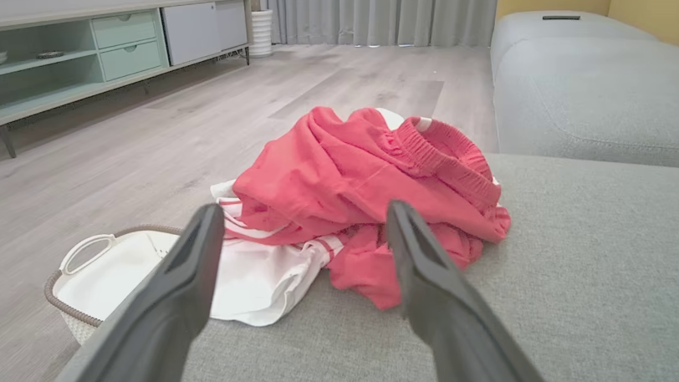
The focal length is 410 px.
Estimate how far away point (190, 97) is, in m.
2.381
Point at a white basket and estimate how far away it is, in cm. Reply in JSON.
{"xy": [89, 287], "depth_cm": 72.4}
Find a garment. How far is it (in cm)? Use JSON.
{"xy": [323, 180], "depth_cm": 27.7}
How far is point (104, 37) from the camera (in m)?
1.943
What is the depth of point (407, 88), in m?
2.358
